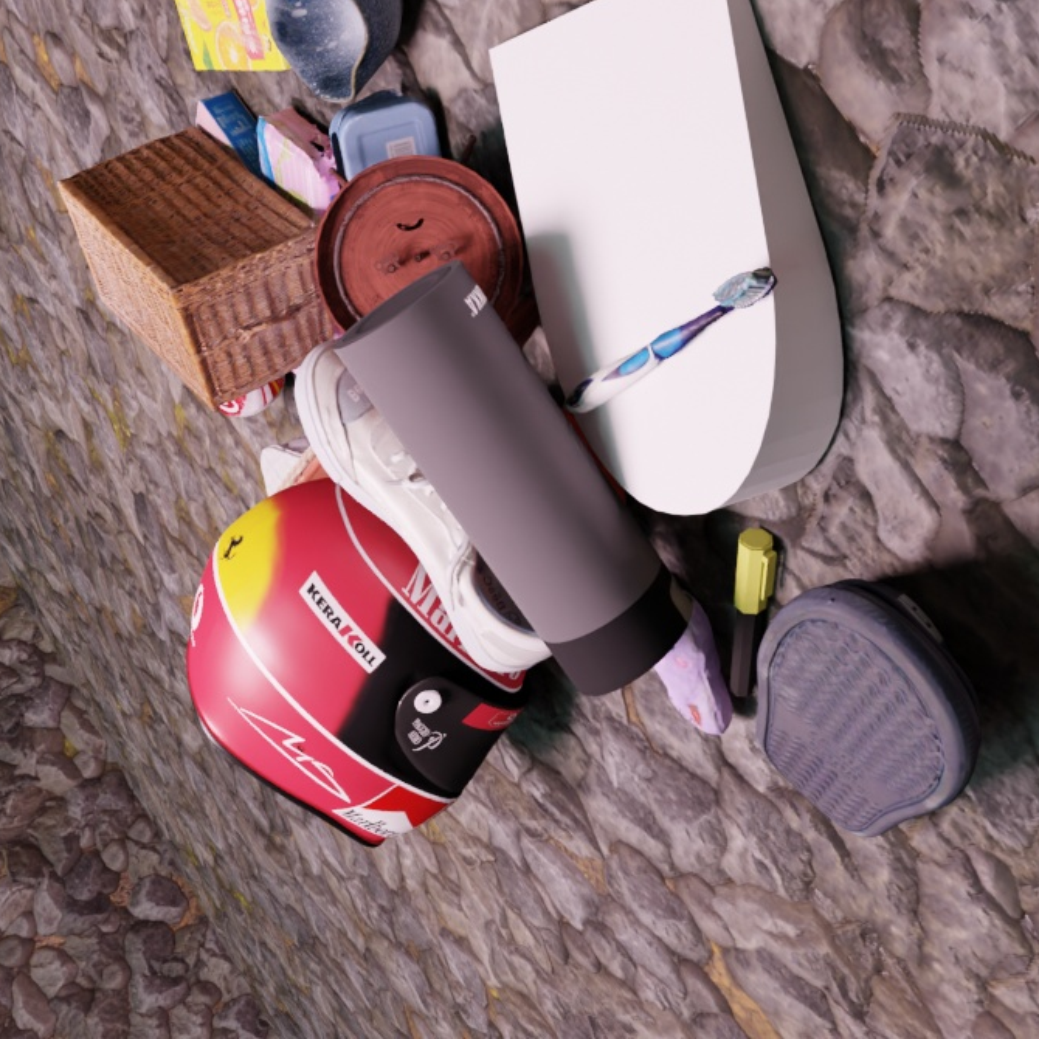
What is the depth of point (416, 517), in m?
0.830
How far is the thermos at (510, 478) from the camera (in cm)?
78.2
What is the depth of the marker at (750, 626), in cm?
81.3
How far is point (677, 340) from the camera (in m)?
0.692
